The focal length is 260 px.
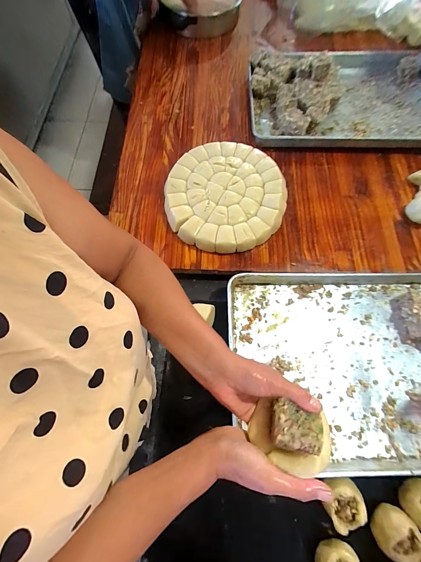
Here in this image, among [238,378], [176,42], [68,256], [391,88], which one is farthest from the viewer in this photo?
[176,42]

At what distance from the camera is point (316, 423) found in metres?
0.300

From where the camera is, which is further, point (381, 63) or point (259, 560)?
point (381, 63)

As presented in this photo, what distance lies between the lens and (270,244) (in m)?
0.678

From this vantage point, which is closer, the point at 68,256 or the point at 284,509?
the point at 68,256

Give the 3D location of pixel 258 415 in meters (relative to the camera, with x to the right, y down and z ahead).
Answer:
(0.062, 0.172, 0.336)

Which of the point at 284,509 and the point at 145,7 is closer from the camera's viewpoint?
the point at 284,509

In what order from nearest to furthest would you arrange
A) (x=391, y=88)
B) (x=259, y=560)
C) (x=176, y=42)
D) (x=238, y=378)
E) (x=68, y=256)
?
(x=68, y=256) < (x=238, y=378) < (x=259, y=560) < (x=391, y=88) < (x=176, y=42)

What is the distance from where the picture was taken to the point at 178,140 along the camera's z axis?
79.8 cm

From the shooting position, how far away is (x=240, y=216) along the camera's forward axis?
65.4 cm

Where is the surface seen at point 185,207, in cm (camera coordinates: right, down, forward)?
(-6.4, -18.7, 66.7)

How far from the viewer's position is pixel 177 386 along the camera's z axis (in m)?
0.586

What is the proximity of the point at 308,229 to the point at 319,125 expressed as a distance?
0.364m

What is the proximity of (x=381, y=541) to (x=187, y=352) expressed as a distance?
51.4 centimetres

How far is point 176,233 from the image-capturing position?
2.200ft

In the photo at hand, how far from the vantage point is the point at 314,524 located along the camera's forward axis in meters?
0.500

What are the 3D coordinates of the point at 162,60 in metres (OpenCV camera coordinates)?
(-0.188, -0.862, 1.022)

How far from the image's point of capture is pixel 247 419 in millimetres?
338

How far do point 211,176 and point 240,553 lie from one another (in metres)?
0.813

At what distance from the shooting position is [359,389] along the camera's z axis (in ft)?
1.907

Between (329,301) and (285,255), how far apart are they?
0.514 ft

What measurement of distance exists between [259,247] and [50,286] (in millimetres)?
547

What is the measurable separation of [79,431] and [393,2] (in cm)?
156.9
